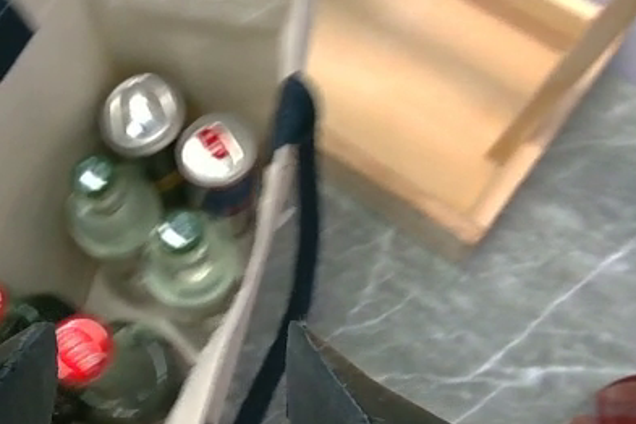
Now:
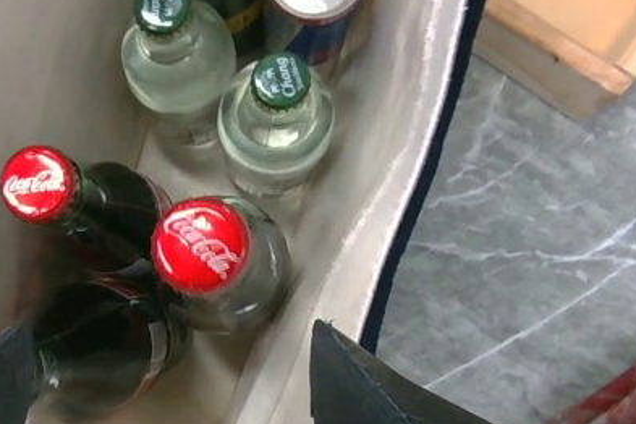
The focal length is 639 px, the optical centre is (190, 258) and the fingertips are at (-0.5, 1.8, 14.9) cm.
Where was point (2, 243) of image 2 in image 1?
out of view
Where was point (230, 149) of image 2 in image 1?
[153, 285]
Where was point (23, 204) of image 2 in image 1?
out of view
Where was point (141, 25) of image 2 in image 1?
[79, 188]
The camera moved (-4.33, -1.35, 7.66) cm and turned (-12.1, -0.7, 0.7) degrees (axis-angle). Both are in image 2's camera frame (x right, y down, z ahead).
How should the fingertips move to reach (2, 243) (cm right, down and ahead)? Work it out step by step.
Same point in image 1: out of view, so can't triangulate
Estimated depth: about 27.7 cm
Right of the camera = (x - centre x) * depth / focal length = (2 - 190) * 27.7 / 639 = -8.1 cm
Down from the camera = (y - centre y) * depth / focal length = (243 - 258) * 27.7 / 639 = -0.7 cm
From the fingertips = (right, down, depth) - fingertips = (-8.1, -0.7, 27.7) - (-0.5, 1.8, 14.9) = (-7.6, -2.5, 12.8) cm
Between the fingers? no
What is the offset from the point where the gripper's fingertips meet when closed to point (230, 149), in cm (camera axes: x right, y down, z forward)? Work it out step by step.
Same point in image 1: (153, 285)
Lens distortion: small
Without the rotation = (153, 285) rotated by (12.1, 0.7, -0.7) degrees = (160, 149)
Shift in x = 160 - 230 = -70 px
Pixels from centre = 160 - 190 = -30 px
Depth = (focal length * move right - pixels from centre * move ahead) / shift = (639 * (-4.33) - (-30) * 7.66) / (-70) = (-2766.87 - (-229.8)) / (-70) = -2537.07 / (-70) = 36.2 cm
Right of the camera = (x - centre x) * depth / focal length = (230 - 190) * 36.2 / 639 = 2.3 cm
Down from the camera = (y - centre y) * depth / focal length = (149 - 258) * 36.2 / 639 = -6.2 cm
From the fingertips = (right, down, depth) - fingertips = (2.3, -6.2, 36.2) - (-0.5, 1.8, 14.9) = (2.8, -8.0, 21.3) cm
Between the fingers? no
